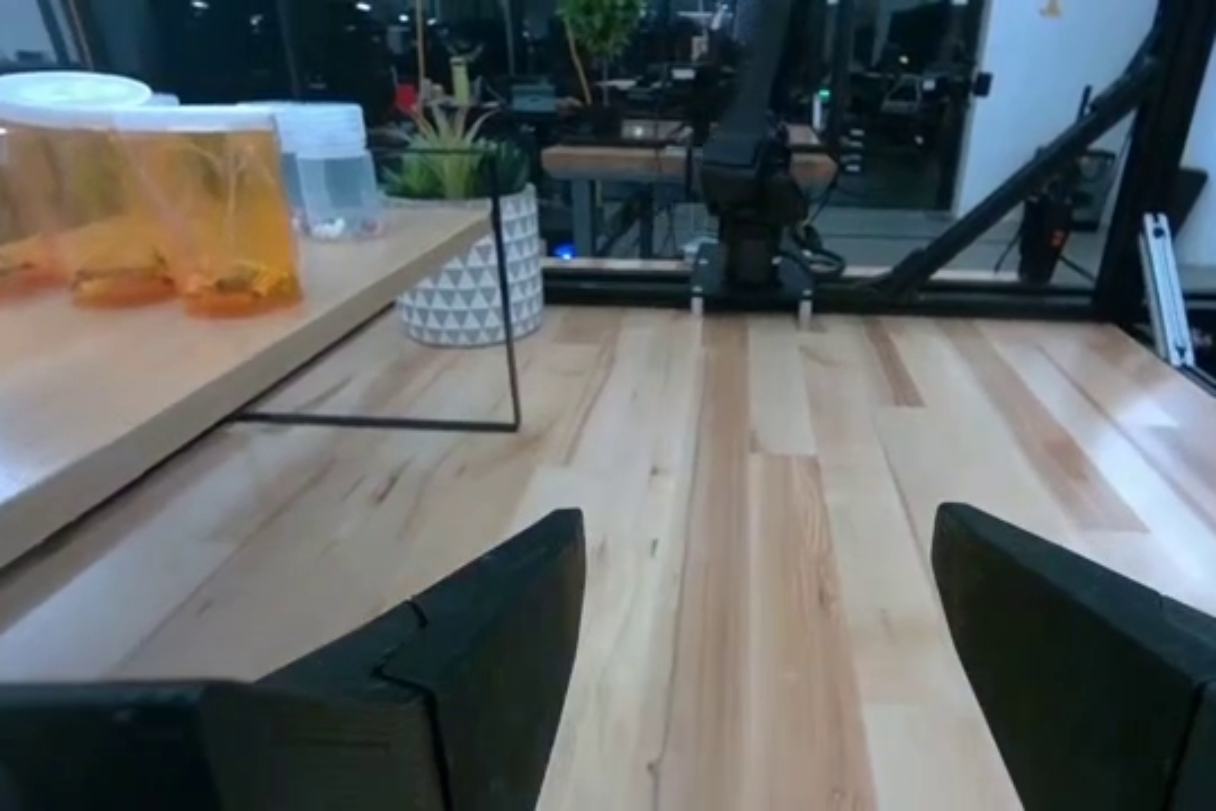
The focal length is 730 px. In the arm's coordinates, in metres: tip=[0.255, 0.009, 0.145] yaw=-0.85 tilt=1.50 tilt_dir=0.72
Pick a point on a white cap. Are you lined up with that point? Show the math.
White cap: at (201, 116)
Going straight down, the gripper lands: below the image
Offset right in the image ≈ -0.167 m
Offset up in the image ≈ 0.154 m
Image right, in the arm's axes = (cos(yaw), sin(yaw)) = (cos(-0.85), sin(-0.85)) = (0.660, -0.751)
Image up, in the arm's axes = (-sin(yaw), cos(yaw)) = (0.751, 0.660)
Move = offset right × image right + offset up × image up = -0.167 × (0.660, -0.751) + 0.154 × (0.751, 0.660) = (0.005, 0.227) m
New position = tip + move = (0.255, 0.009) + (0.005, 0.227) = (0.260, 0.236) m
Length of the move = √(0.005² + 0.227²) = 0.227 m
Lined up (within 0.02 m)? 0.227 ≥ 0.02, so no
